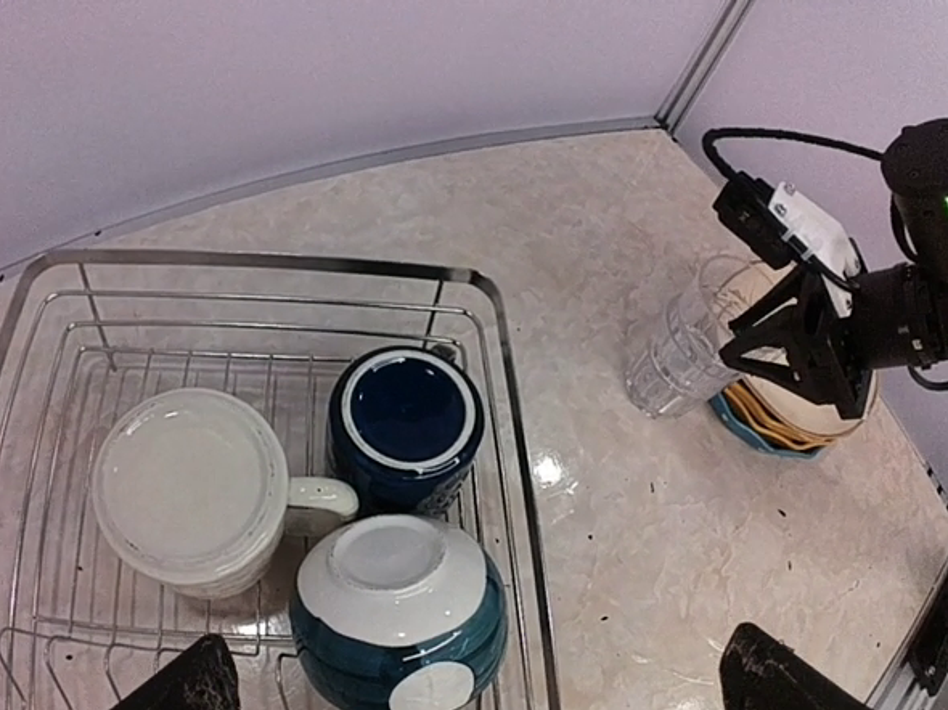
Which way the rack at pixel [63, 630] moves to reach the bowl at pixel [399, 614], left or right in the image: right.
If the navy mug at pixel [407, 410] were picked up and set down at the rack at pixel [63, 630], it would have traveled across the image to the left.
